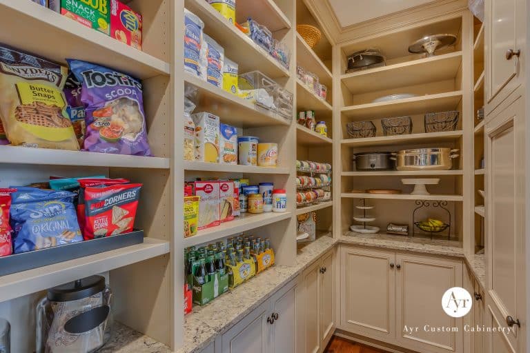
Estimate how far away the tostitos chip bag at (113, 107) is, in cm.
78.5
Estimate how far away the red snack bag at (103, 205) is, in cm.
74.3
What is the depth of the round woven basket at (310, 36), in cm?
203.1
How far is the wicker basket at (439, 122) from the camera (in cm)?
212.5
